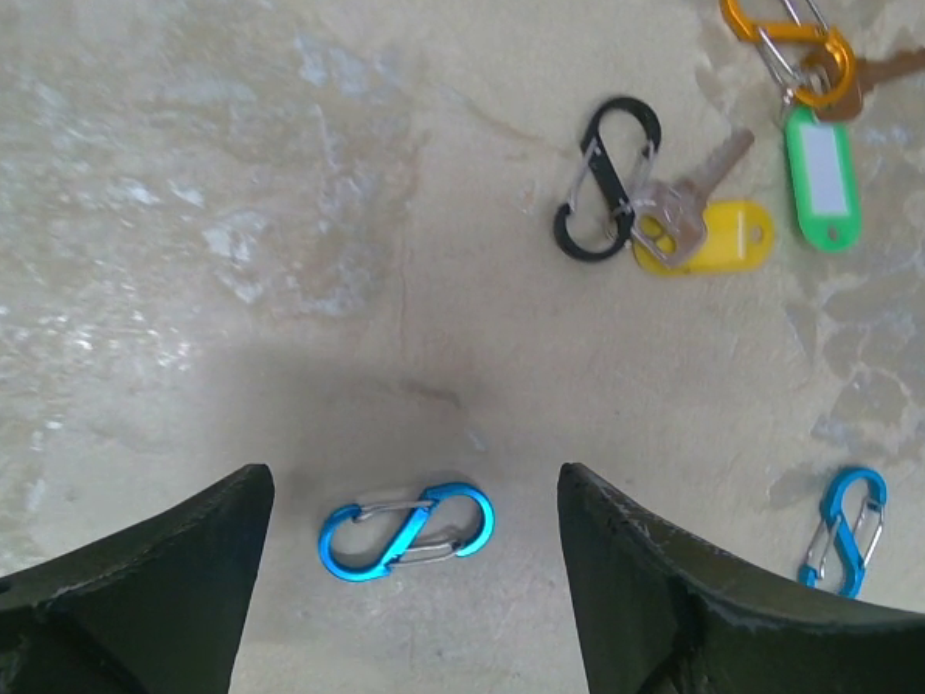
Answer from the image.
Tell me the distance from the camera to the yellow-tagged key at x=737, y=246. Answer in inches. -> 7.5
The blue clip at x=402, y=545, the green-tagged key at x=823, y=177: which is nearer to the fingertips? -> blue clip
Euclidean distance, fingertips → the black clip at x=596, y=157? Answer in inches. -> 4.2
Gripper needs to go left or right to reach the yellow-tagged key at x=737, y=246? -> right
